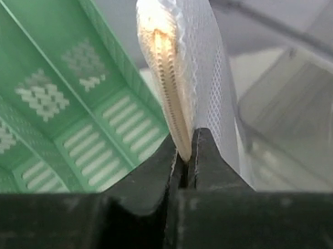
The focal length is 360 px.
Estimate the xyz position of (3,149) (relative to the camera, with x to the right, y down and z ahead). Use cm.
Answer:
(-25.1, 3.7, 58.8)

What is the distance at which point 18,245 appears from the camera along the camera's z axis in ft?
0.11

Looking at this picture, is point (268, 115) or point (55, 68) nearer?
point (268, 115)

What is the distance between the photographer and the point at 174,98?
10.1cm

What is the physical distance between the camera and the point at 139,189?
85mm

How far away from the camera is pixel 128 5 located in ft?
1.87

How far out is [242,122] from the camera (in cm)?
35.5

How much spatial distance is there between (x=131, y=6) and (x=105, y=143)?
0.748 feet

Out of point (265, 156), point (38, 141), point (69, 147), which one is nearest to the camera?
point (265, 156)

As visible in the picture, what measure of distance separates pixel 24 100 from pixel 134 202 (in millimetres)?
523

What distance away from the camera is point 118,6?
57.3cm

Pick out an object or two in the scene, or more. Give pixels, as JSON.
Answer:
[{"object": "pouch", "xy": [181, 36]}]

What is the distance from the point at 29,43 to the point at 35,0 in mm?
60

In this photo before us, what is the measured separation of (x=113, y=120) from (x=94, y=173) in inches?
3.78

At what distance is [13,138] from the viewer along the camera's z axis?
0.58 metres

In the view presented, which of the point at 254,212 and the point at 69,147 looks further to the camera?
the point at 69,147

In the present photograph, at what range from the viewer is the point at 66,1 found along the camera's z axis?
0.49 metres

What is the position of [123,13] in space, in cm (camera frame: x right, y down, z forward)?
(-7.0, -18.2, 58.4)
